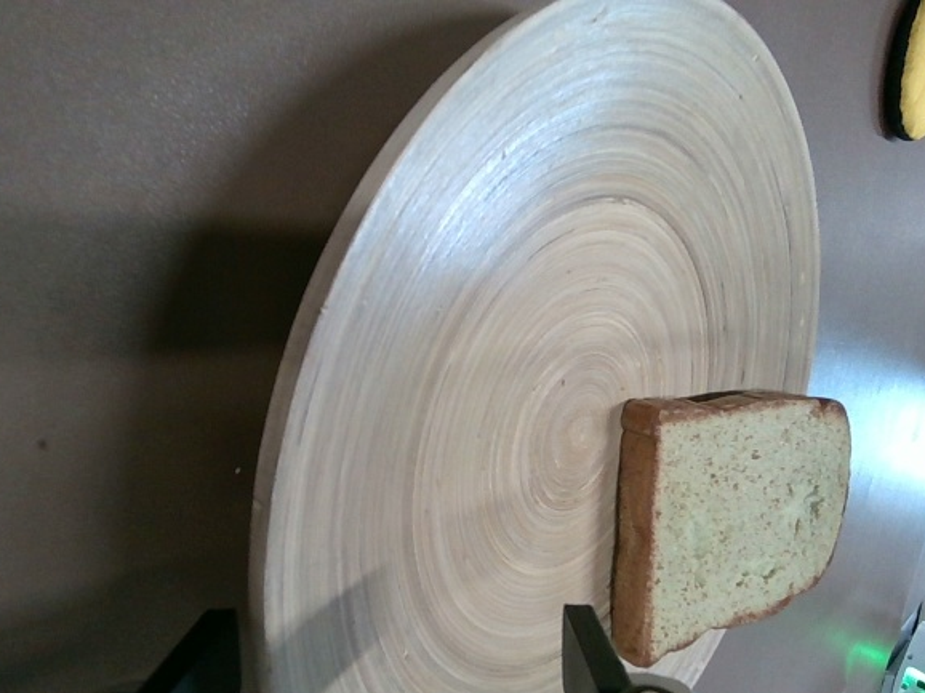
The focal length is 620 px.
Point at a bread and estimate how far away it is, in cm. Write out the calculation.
Location: (733, 479)
Opposite edges: (724, 627), (739, 392)
Apparent size = sqrt((739 - 724)^2 + (627 - 392)^2) = 235 px
True size ≈ 11.0 cm
Depth = focal length * true size / apparent size = 620 * 11.0 / 235 = 29.0 cm
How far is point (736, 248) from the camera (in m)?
0.270
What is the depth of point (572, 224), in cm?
20.5
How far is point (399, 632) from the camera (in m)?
0.186
